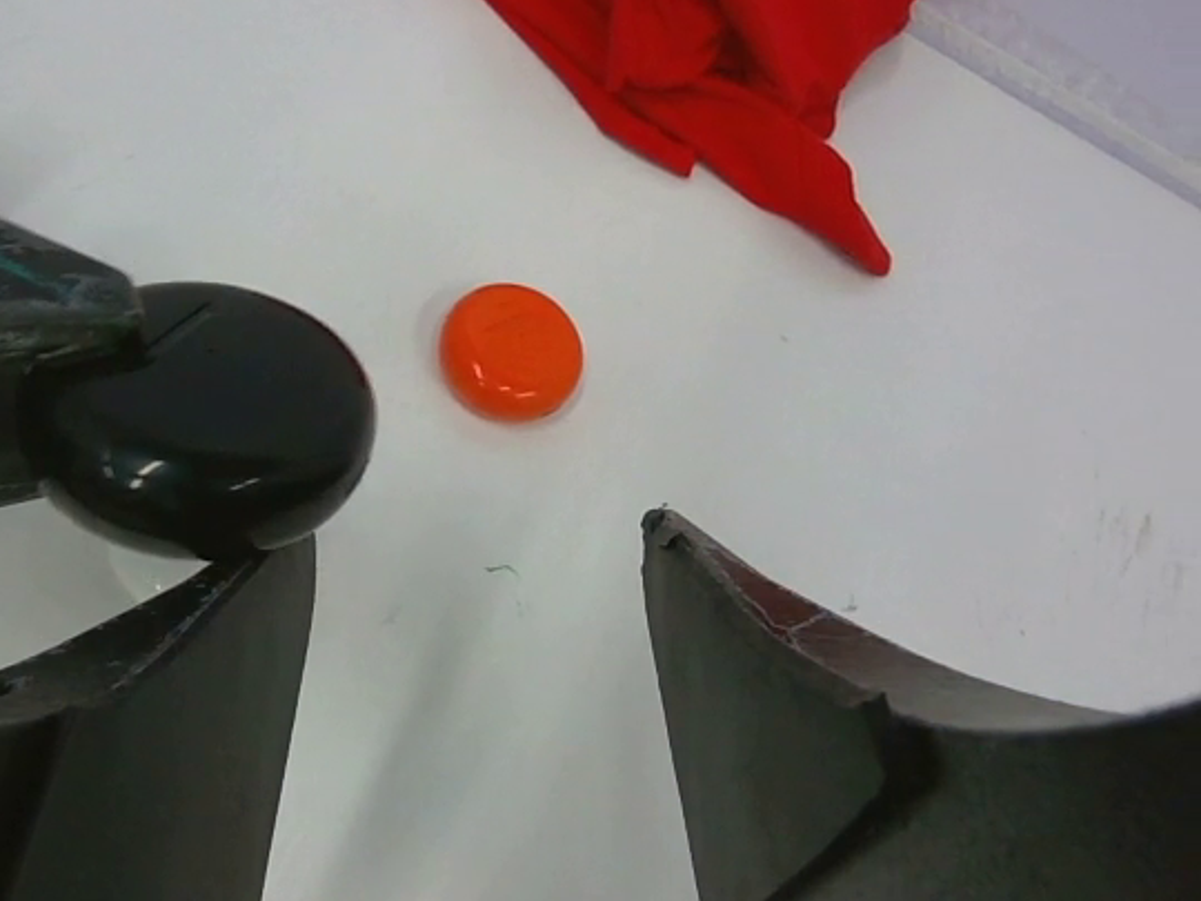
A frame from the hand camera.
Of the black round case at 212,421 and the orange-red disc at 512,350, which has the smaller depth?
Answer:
The black round case.
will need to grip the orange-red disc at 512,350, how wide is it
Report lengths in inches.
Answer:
1.9 in.
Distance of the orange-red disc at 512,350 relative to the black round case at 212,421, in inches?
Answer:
7.0 in.
